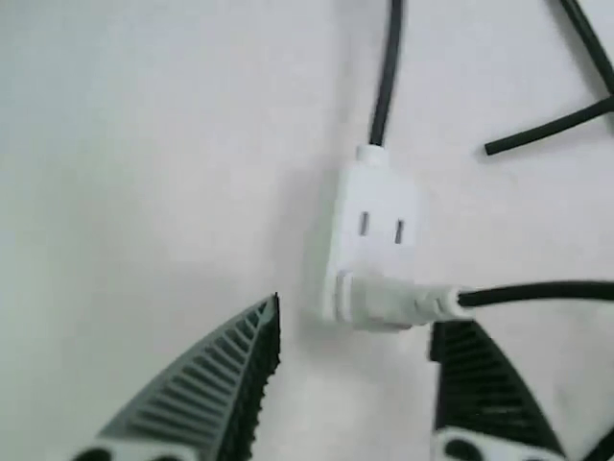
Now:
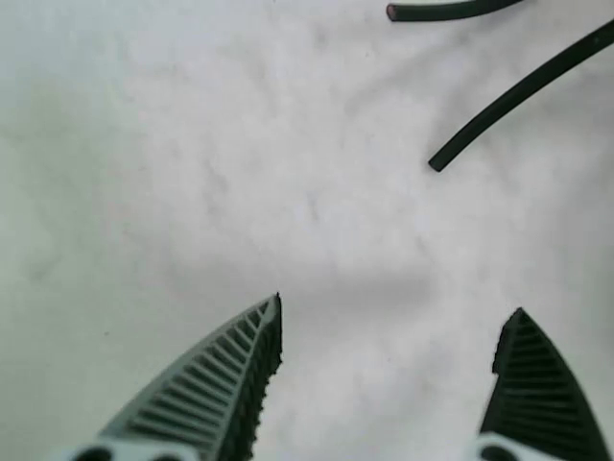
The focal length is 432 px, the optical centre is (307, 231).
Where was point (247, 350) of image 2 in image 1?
on the gripper
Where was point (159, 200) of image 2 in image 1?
out of view
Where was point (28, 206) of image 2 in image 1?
out of view
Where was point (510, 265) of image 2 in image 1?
out of view
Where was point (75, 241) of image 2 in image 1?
out of view
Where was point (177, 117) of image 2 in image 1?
out of view
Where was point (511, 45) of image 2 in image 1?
out of view
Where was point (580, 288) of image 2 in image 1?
out of view
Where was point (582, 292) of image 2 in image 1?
out of view
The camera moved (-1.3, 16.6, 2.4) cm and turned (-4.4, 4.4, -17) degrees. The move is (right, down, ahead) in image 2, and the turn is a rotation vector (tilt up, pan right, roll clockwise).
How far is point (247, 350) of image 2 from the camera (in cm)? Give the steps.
Match in image 1: it moves with the camera, so can't triangulate
Estimated depth ≈ 10.3 cm
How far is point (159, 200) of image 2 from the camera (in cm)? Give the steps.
Match in image 1: out of view, so can't triangulate
Estimated depth ≈ 15.7 cm
